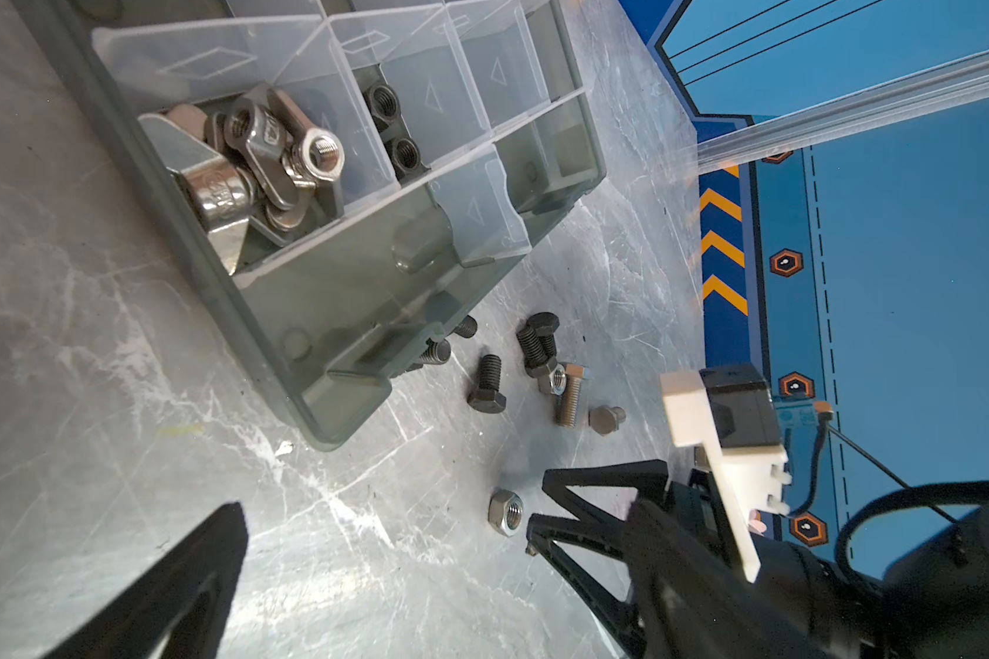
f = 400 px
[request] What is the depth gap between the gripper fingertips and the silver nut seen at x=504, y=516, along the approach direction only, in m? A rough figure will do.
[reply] It's 0.11 metres.
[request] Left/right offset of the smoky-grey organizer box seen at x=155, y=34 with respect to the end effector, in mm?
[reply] For the smoky-grey organizer box seen at x=155, y=34: 76 millimetres to the left.
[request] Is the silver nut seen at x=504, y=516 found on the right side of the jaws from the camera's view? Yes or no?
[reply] Yes.
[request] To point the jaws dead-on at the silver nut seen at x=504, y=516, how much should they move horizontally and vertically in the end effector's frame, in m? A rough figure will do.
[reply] The sideways and vertical offset from the gripper's axis to the silver nut seen at x=504, y=516 is 0.05 metres to the right and 0.15 metres down.
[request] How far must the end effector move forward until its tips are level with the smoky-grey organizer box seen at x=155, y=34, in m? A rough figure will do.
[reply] 0.07 metres forward.
